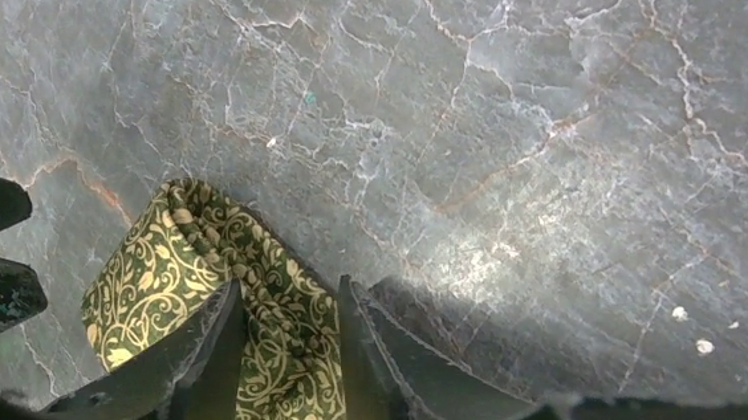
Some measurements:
(1) Looking at the image, is the olive-green vine-patterned fabric necktie situated on the gripper's left or right? Answer in JSON.
Solution: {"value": "left"}
(2) By how much should the gripper move forward to bring its tips level with the olive-green vine-patterned fabric necktie? Answer in centimetres. Answer in JSON.
Solution: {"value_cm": 1.4}
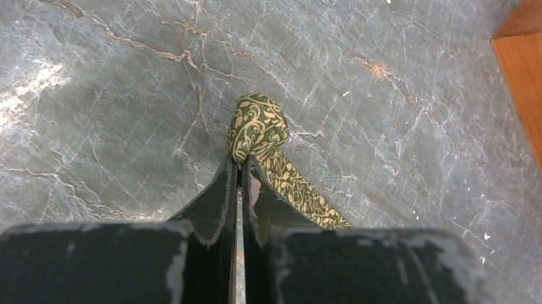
(3) By how much should the gripper move forward to bring its tips level with the olive-green vine-patterned fabric necktie? Answer in centimetres. Answer in JSON.
Solution: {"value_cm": 1.0}
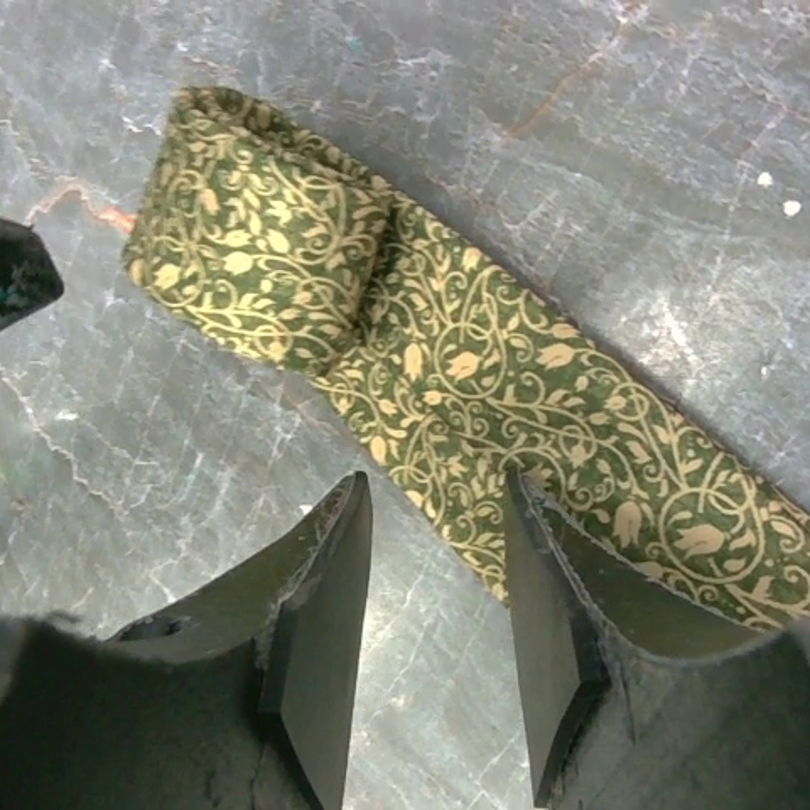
(4) By how much should the gripper move forward to bring its tips level with the olive-green vine-patterned fabric necktie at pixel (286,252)? Answer in centimetres. Answer in JSON.
Solution: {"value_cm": 3.7}
